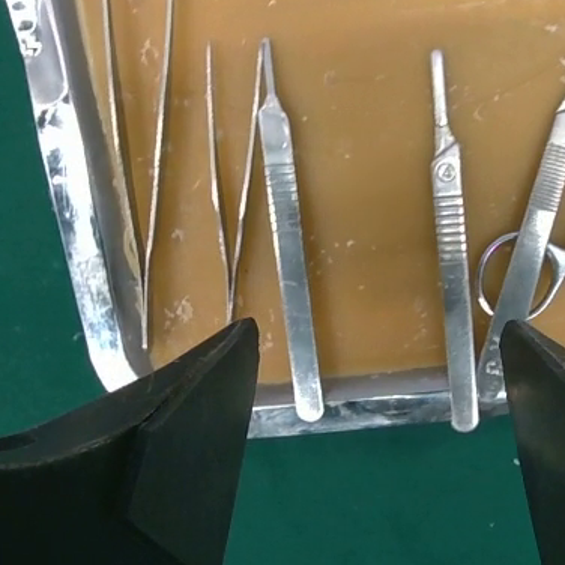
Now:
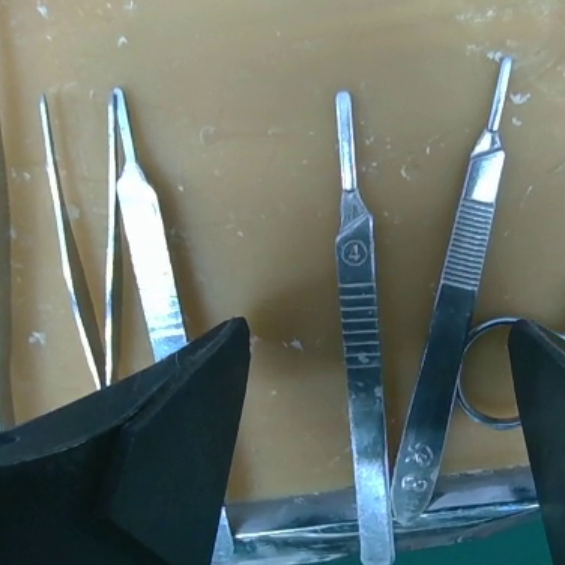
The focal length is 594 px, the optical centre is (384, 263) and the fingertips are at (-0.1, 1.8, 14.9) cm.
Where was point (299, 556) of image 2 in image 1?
[373, 421]
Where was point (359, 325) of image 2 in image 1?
[446, 227]
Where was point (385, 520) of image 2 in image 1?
[472, 390]
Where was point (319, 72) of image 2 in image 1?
[418, 35]
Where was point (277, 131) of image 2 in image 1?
[382, 78]
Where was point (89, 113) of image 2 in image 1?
[240, 56]
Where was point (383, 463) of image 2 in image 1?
[470, 345]
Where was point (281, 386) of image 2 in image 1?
[368, 282]
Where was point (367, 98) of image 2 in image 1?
[453, 56]
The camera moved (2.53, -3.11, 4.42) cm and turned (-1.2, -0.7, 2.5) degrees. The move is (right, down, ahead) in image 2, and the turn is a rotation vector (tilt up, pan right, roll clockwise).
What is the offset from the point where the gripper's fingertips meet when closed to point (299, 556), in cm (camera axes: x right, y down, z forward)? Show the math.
Same point in image 1: (373, 421)
Lens distortion: small
Corrected for the turn = (373, 421) rotated by (1.2, 0.7, -2.5) degrees = (387, 408)
Parallax in y = 408 − 556 = -148 px
Pixels from centre = 408 − 263 = 145 px
Depth = (focal length × move down − pixels from centre × move ahead) / parallax = (594 × (-3.11) − 145 × 4.42) / (-148) = (-1847.34 − 640.9) / (-148) = -2488.24 / (-148) = 16.8 cm
Right of the camera = (x − centre x) × depth / focal length = (299 − 384) × 16.8 / 594 = -2.4 cm
Down from the camera = (y − centre y) × depth / focal length = (556 − 263) × 16.8 / 594 = 8.3 cm
From the fingertips = (right, down, depth) − fingertips = (-2.4, 8.3, 16.8) − (-0.1, 1.8, 14.9) = (-2.3, 6.5, 1.9) cm
If I closed now, would that point be between the fingertips? no
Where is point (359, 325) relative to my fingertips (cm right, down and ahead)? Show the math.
Same point in image 1: (446, 227)
Lens distortion: small
Corrected for the turn = (446, 227) rotated by (1.2, 0.7, -2.5) degrees = (452, 212)
Parallax in y = 212 − 325 = -113 px
Pixels from centre = 212 − 263 = -51 px
Depth = (focal length × move down − pixels from centre × move ahead) / parallax = (594 × (-3.11) − (-51) × 4.42) / (-113) = (-1847.34 − (-225.42)) / (-113) = -1621.92 / (-113) = 14.4 cm
Right of the camera = (x − centre x) × depth / focal length = (359 − 384) × 14.4 / 594 = -0.6 cm
Down from the camera = (y − centre y) × depth / focal length = (325 − 263) × 14.4 / 594 = 1.5 cm
From the fingertips = (right, down, depth) − fingertips = (-0.6, 1.5, 14.4) − (-0.1, 1.8, 14.9) = (-0.5, -0.3, -0.5) cm
If I closed now, would that point be between the fingertips? yes
